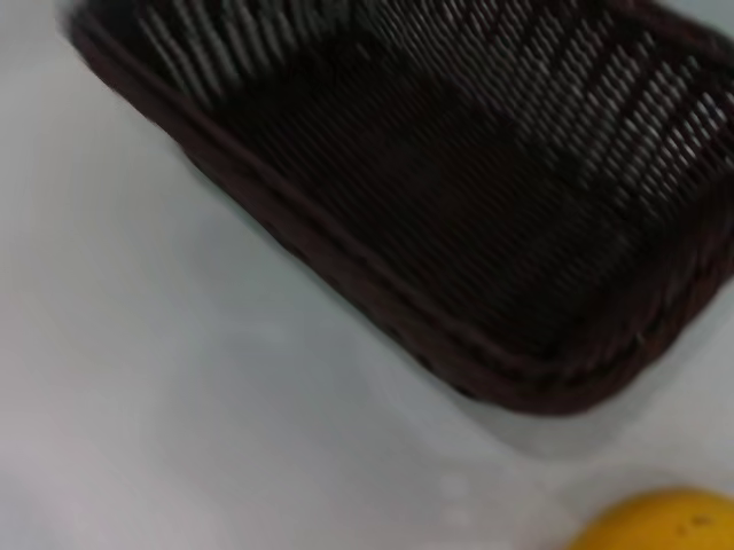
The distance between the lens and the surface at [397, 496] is 0.336 metres.
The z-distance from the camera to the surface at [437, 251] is 0.389 metres.
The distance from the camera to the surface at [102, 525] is 0.331 metres.
